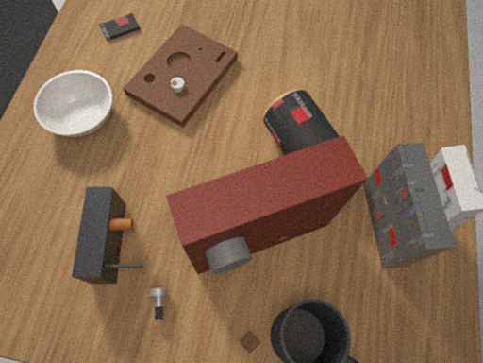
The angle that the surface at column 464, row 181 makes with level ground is 10°.
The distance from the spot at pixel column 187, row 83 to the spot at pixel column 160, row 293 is 12.0 in.
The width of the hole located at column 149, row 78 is 0.7 in.
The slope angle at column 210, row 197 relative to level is 0°.
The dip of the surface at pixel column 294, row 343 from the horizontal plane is 0°.
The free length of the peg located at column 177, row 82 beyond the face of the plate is 0.4 in.
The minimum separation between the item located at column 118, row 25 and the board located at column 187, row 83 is 2.4 in.
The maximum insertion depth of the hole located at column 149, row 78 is 0.4 in.
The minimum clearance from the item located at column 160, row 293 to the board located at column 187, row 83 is 9.1 in.
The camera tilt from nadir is 23°.
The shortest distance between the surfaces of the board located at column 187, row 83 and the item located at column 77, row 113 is 0.9 in.
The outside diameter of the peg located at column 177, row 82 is 0.8 in.
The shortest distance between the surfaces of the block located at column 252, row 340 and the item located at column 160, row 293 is 3.6 in.
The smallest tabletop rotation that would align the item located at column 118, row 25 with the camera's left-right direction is 27°.
